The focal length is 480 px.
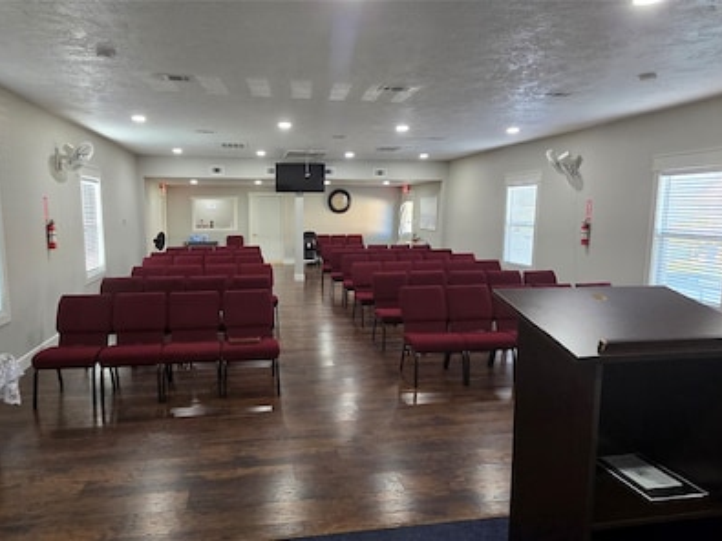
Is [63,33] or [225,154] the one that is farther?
[225,154]

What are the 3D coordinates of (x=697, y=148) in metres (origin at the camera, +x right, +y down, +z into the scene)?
(3.24, -1.18, 5.04)

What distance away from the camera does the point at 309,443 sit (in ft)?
10.5

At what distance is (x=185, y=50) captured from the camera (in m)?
3.15

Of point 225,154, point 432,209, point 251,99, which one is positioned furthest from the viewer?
point 432,209

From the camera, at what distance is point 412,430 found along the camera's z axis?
11.4 ft

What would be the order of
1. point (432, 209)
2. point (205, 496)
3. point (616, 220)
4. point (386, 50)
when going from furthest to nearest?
point (432, 209), point (616, 220), point (386, 50), point (205, 496)

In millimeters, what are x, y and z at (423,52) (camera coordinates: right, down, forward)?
(406, -1479, 3331)

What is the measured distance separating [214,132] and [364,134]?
82.9 inches

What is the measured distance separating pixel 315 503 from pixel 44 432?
207 centimetres

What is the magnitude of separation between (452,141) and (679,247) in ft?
11.8

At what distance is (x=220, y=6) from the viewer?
8.20ft

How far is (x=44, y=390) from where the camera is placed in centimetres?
396

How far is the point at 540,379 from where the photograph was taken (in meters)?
1.73

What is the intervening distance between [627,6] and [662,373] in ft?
6.52

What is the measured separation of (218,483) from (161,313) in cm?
184

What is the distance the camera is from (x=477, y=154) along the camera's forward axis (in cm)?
969

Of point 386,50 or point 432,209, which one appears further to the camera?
point 432,209

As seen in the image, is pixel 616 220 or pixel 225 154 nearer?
pixel 616 220

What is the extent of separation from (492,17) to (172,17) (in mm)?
1769

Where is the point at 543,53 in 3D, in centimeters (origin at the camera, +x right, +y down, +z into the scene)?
(122, -147, 342)

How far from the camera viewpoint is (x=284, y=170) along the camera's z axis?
9375 millimetres

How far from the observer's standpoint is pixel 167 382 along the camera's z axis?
4.20m
